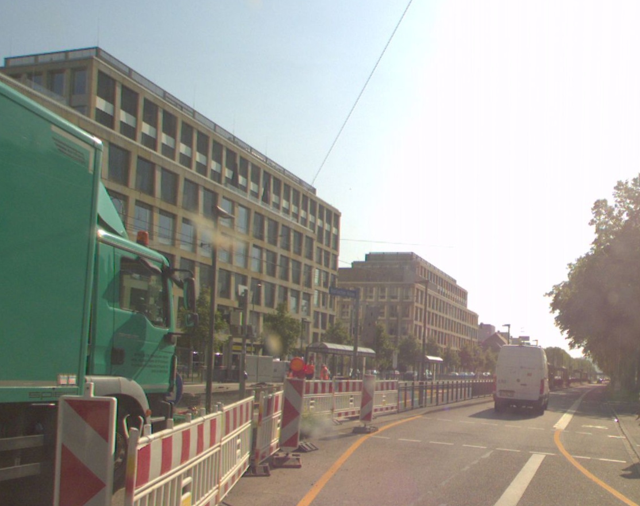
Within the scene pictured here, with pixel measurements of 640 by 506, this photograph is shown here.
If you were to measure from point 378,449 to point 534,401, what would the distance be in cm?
1145

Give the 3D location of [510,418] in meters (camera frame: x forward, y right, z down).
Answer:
(16.94, 6.20, 5.24)

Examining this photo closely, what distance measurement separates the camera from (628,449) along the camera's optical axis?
10474mm

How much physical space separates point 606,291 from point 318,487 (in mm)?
37431

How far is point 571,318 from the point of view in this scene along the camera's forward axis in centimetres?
4005

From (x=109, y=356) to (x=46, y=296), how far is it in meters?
1.12

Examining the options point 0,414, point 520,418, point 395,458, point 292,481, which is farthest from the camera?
point 520,418

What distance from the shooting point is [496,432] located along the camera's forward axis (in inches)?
495

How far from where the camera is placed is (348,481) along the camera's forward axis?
7104mm

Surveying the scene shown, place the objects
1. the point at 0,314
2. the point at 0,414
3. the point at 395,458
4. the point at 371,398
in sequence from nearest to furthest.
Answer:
the point at 0,314 → the point at 0,414 → the point at 395,458 → the point at 371,398

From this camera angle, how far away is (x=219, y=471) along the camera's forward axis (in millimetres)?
5453

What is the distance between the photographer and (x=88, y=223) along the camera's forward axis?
630 centimetres

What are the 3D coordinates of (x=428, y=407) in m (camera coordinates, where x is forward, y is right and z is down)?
(18.50, 3.70, 5.18)

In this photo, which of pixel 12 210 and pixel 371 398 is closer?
pixel 12 210

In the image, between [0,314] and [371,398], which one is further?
[371,398]

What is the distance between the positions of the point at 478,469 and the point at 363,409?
4.70 m

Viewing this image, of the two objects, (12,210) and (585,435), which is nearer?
(12,210)

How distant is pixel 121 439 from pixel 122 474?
0.22m

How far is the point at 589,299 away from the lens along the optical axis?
1461 inches

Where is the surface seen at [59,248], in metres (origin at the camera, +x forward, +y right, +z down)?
(5.88, -2.21, 0.04)

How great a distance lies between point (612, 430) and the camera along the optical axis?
47.7 feet

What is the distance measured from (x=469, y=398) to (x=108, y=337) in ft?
69.9

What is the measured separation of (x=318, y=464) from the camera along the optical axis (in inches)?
322
